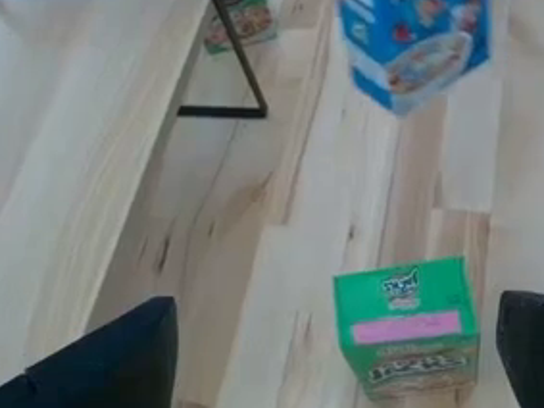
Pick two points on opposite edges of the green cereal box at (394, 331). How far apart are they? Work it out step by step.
True span ~ 6.9 cm
Opposite edges: (341, 340), (476, 318)
Span in pixels = sqrt((476 - 341)**2 + (340 - 318)**2) = 137 px
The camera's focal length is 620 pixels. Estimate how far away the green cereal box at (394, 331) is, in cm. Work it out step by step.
Depth = focal length * true span / span in pixels = 620 * 6.9 / 137 = 31.2 cm
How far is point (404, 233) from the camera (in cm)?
48.2
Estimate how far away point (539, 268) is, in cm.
44.4
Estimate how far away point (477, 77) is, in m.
0.537
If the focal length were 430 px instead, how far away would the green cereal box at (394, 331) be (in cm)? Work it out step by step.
Depth = focal length * true span / span in pixels = 430 * 6.9 / 137 = 21.7 cm
